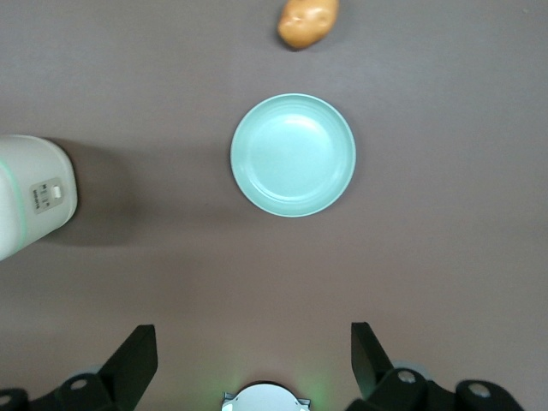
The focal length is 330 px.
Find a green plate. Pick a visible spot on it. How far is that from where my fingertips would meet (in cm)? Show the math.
Where the fingertips would meet: pixel (257, 319), depth: about 15.5 cm
Green plate: pixel (294, 147), depth: about 54.0 cm
Forward = object depth - fingertip depth = 54.0 - 15.5 = 38.5 cm
Right of the fingertips: about 3.6 cm
Down from the fingertips: about -14.9 cm
Distance = sqrt(forward^2 + right^2 + down^2) = sqrt(38.5^2 + 3.6^2 + (-14.9)^2) = 41.4 cm
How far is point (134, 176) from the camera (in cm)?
56.8
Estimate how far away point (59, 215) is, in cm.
52.2
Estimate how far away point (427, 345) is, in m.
0.65
